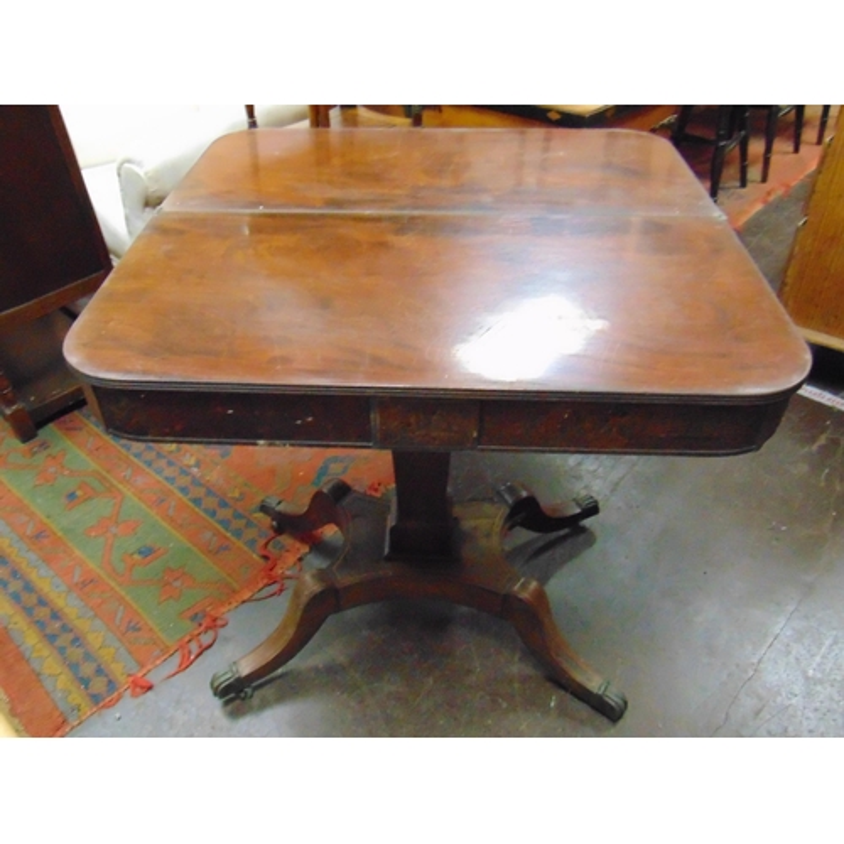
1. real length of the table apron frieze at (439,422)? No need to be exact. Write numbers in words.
Eighty-three centimetres
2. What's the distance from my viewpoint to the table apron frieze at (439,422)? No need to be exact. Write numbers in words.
One hundred twenty-three centimetres
